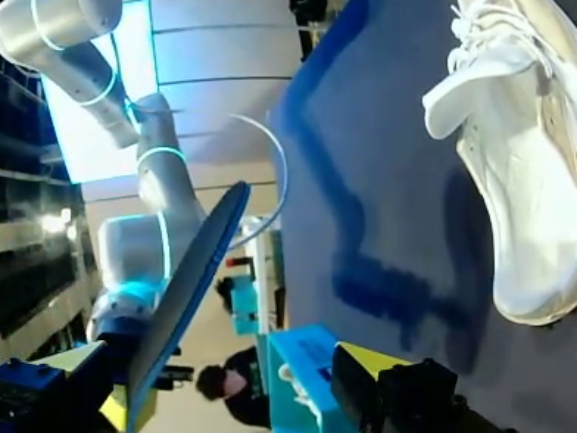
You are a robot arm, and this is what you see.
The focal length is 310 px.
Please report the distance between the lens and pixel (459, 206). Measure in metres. 0.324
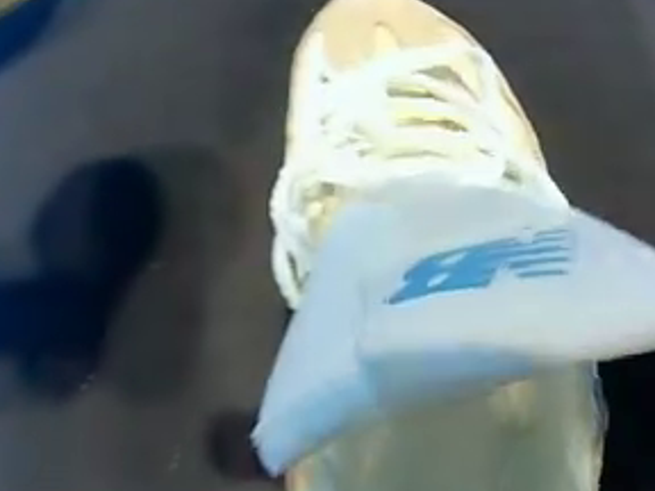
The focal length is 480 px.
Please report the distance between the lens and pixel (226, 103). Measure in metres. 0.245
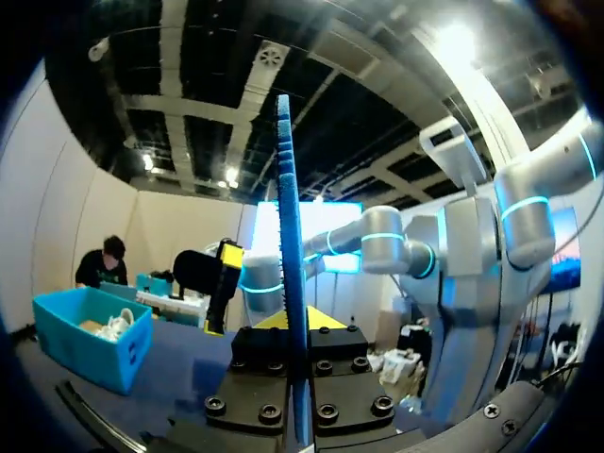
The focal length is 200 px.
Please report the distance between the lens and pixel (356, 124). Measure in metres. 3.882
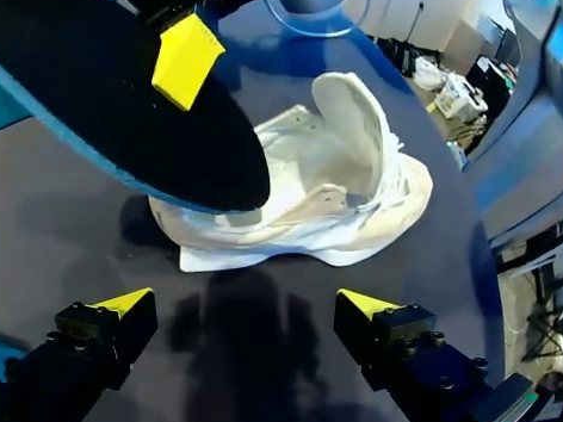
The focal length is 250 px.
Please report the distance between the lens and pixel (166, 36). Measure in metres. 0.082
